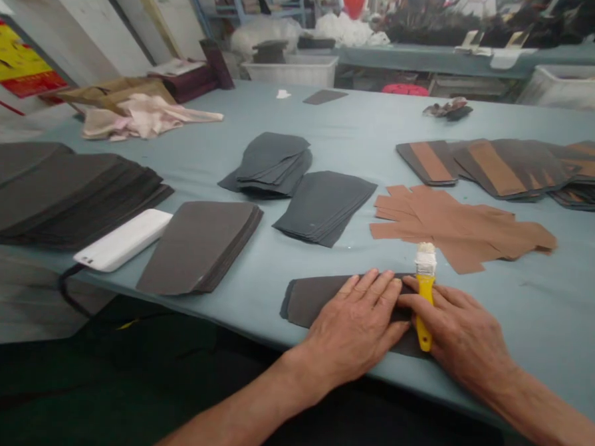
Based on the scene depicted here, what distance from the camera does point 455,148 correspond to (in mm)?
499

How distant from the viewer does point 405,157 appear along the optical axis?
52.4cm

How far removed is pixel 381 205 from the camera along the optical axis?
0.421 m

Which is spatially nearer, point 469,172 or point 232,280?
point 232,280

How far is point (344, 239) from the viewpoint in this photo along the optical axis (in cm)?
37.1

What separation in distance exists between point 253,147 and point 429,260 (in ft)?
1.602

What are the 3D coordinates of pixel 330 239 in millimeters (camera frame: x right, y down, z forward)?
(60, 39, 367)

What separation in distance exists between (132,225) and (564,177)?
880 millimetres

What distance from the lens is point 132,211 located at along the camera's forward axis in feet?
1.544

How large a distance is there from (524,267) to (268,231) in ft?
1.435

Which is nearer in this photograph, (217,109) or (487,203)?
(487,203)

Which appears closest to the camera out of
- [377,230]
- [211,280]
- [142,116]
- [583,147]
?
[211,280]

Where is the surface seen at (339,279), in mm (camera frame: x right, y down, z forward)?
(66, 115, 315)

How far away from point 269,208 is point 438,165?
0.433 m

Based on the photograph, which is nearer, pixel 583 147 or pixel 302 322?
pixel 302 322

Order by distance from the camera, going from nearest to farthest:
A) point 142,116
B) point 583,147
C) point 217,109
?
point 583,147, point 142,116, point 217,109

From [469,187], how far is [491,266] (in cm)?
24.9

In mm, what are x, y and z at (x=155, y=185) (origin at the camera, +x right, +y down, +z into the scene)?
(-286, -104, 489)

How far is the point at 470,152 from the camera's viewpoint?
1.547ft

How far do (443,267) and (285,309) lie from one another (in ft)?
0.857

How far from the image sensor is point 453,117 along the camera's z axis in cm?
66.4

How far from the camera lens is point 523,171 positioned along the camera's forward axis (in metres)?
0.399

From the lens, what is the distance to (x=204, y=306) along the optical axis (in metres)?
0.327
